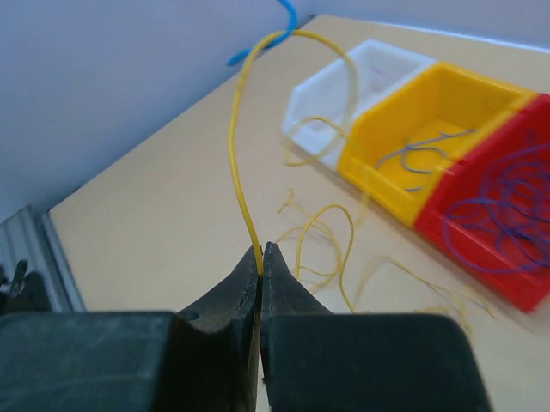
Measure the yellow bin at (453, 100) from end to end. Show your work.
Actual span ≈ 18.0 cm
Edges: (366, 191), (477, 74)
Span in the image = sqrt((477 - 366)^2 + (191 - 74)^2) = 161 px
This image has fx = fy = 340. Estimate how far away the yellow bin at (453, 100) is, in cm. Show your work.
Distance = focal length * actual span / span in the image = 340 * 18.0 / 161 = 38.0 cm
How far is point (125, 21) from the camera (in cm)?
58.3
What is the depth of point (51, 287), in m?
0.465
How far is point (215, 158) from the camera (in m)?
0.548
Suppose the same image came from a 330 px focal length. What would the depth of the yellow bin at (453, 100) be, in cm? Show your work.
Distance = focal length * actual span / span in the image = 330 * 18.0 / 161 = 36.9 cm
